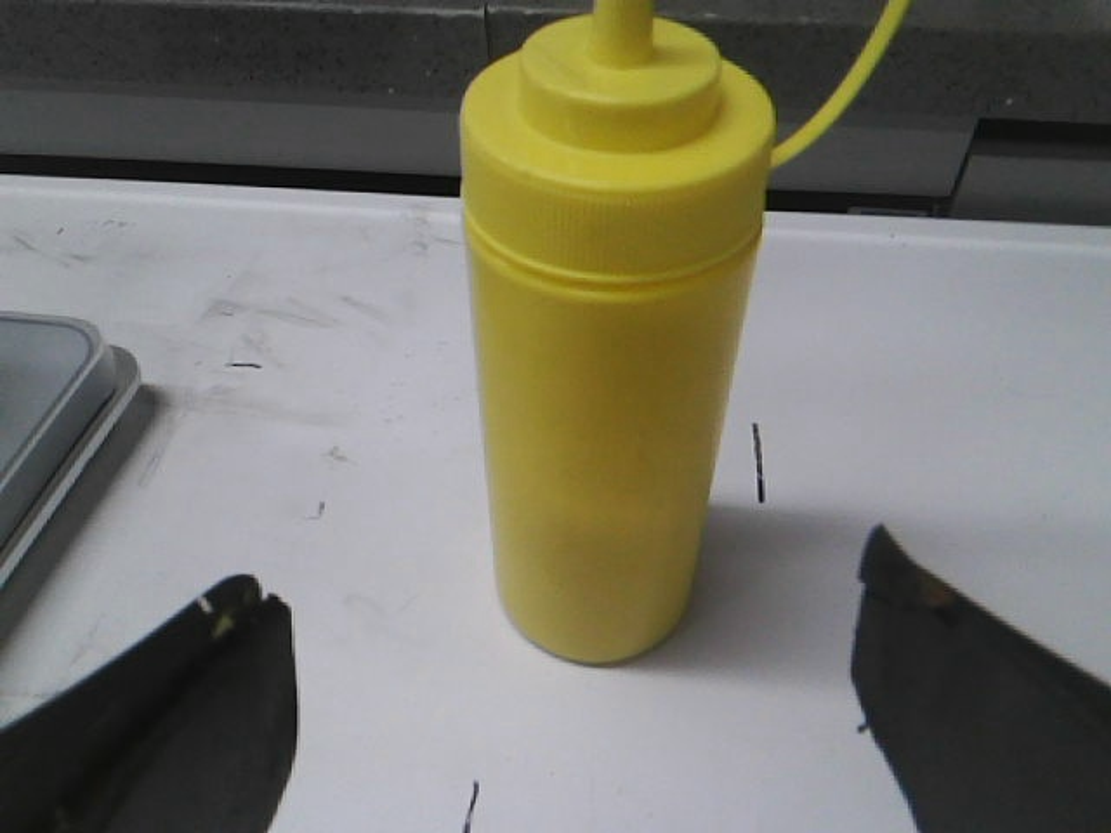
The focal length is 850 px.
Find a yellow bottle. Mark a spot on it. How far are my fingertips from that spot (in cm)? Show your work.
Where the fingertips would meet: pixel (572, 630), depth ≈ 11.7 cm
Yellow bottle: pixel (618, 143), depth ≈ 15.0 cm
Forward = object depth − fingertip depth = 15.0 − 11.7 = 3.3 cm
Right of the fingertips ≈ 0.9 cm
Down from the fingertips ≈ -7.6 cm
Total distance = √(forward² + right² + down²) = √(3.3² + 0.9² + (-7.6)²) = 8.3 cm
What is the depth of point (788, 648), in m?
0.262
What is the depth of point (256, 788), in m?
0.104
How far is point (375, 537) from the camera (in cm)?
29.2
